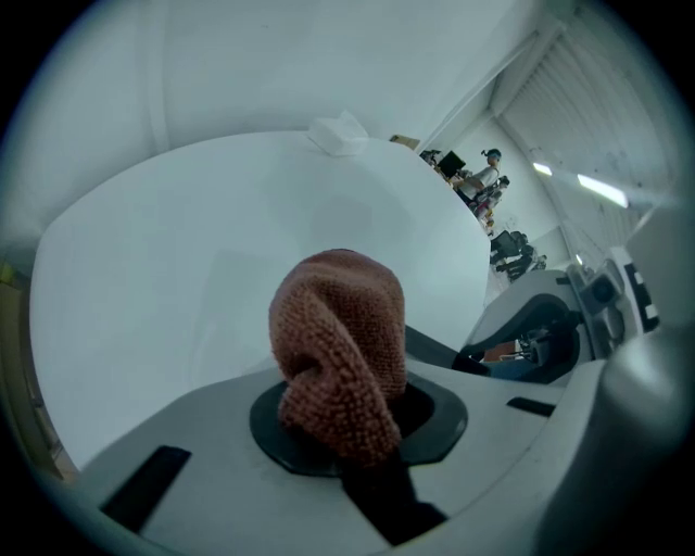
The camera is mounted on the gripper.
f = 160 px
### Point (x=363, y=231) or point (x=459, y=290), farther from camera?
Point (x=459, y=290).

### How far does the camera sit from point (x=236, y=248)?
15.3 centimeters.

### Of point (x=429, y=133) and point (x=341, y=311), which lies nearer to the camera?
Point (x=341, y=311).

